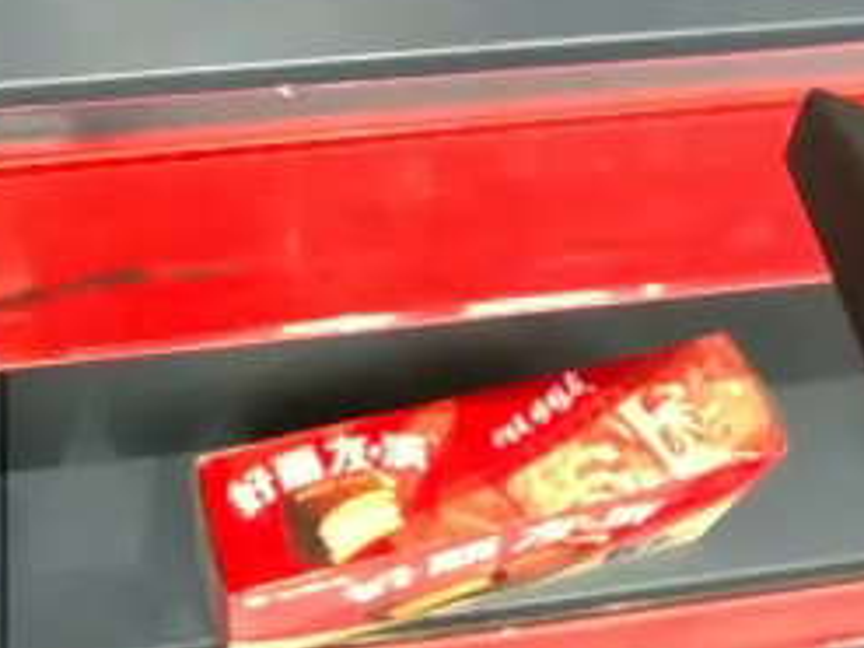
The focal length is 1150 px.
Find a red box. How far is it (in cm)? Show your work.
Pixel: (428, 506)
Edges: (214, 561), (782, 428)
Apparent size = √((782 - 214)² + (561 - 428)²) = 583 px
Real size ≈ 24.3 cm
Distance from the camera = focal length × real size / apparent size = 1150 × 24.3 / 583 = 47.9 cm
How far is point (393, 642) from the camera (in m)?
0.52
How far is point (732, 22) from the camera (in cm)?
19.6
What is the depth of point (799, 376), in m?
0.60
